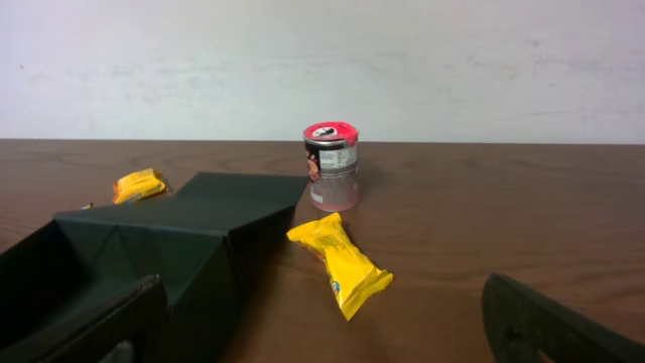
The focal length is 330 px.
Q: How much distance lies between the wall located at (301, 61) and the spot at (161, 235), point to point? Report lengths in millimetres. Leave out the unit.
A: 420
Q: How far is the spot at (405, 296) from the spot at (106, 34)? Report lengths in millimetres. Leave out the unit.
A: 763
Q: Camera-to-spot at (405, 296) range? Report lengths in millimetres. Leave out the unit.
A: 302
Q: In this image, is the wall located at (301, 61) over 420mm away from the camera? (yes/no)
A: Yes.
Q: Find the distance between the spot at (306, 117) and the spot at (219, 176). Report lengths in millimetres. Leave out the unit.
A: 213
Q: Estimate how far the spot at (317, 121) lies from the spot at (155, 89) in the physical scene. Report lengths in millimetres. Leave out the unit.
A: 366
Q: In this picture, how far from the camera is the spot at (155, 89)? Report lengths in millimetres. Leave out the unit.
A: 706
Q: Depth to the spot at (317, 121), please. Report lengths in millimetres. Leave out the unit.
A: 649
